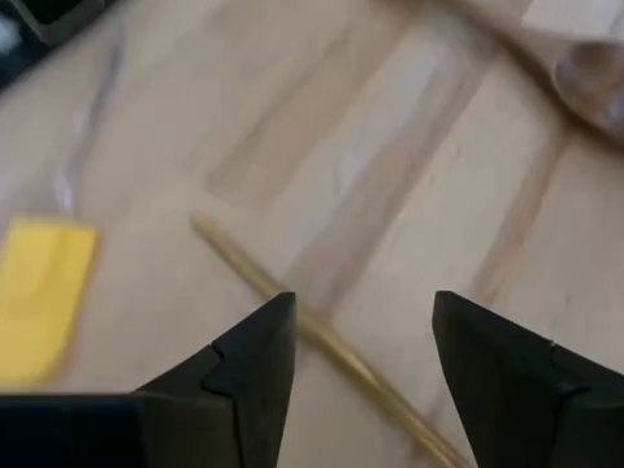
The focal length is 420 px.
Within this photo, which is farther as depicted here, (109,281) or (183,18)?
(183,18)

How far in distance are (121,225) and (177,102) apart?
2.58 inches

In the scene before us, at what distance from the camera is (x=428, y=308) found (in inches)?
6.05

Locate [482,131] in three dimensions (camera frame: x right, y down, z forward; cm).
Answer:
(7.7, -4.6, 18.7)

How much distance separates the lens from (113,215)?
0.173 m

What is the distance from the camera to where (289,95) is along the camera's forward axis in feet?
0.650

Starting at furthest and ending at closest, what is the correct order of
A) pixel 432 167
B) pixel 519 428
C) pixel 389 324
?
pixel 432 167 > pixel 389 324 > pixel 519 428

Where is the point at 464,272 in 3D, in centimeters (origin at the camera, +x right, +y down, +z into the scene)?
(5.9, 1.5, 15.9)

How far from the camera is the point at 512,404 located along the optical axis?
0.224 ft

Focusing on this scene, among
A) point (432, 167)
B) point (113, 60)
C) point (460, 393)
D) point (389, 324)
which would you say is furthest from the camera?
point (113, 60)

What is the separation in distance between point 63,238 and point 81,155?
0.041m

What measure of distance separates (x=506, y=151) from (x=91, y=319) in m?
0.182

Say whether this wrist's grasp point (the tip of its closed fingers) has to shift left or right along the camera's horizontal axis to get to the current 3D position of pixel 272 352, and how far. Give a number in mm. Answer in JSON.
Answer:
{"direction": "left", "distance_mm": 21}

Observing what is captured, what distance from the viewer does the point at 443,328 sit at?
9.7 cm

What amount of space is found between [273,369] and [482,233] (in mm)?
119

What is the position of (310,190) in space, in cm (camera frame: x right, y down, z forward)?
(-0.1, -1.8, 17.6)

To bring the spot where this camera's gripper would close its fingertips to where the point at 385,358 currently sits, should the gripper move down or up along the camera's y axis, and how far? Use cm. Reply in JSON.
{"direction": "down", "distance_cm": 2.5}

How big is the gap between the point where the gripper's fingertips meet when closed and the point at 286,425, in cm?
5.8

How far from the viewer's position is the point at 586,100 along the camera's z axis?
17.8cm

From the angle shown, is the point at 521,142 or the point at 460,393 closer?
the point at 460,393

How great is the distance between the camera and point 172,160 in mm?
184

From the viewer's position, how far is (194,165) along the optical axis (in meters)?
0.183

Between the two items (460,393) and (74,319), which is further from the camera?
(74,319)

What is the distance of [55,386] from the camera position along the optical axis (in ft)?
0.478

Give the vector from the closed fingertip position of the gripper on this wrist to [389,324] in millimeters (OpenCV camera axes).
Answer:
(14, 14, 43)

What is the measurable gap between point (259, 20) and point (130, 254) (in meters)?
0.139

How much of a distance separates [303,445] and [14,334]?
0.109 meters
